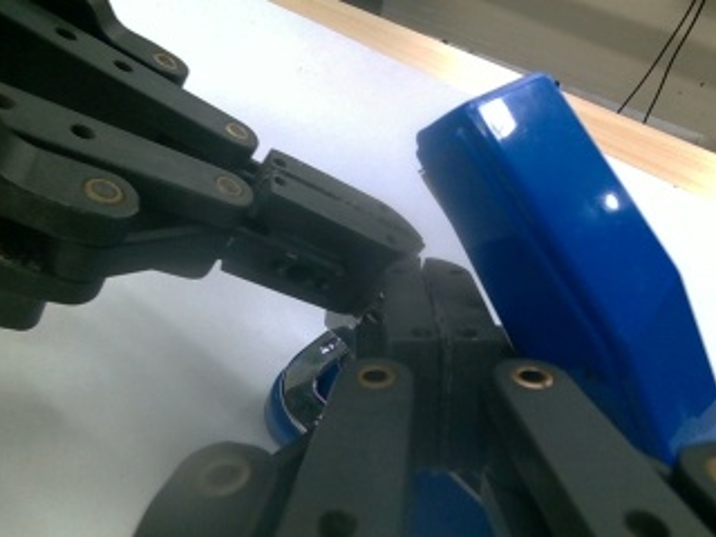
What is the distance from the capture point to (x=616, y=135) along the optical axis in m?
0.310

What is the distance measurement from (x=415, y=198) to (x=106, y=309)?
12.9cm

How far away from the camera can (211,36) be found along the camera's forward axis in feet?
1.039

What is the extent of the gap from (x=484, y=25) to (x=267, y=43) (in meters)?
1.191

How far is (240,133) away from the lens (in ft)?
0.342

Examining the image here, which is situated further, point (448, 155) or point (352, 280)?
point (352, 280)

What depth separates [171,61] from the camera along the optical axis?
108 millimetres

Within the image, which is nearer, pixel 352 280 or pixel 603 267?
pixel 603 267

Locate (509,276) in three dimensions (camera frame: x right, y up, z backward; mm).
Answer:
(22, -1, -69)

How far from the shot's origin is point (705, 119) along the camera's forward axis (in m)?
1.129

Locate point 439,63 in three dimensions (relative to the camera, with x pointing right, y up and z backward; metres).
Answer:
(0.061, 0.153, -0.360)

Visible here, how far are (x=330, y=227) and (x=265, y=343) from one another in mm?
72

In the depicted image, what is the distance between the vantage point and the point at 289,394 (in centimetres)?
12.9

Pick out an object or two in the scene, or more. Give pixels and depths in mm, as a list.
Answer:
- blue stapler (567, 258): 63 mm

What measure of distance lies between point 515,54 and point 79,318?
4.549 feet

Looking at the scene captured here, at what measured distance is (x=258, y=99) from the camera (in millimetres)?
266

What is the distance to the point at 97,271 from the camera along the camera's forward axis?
73mm

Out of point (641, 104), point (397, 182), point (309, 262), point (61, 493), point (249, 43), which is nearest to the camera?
point (309, 262)
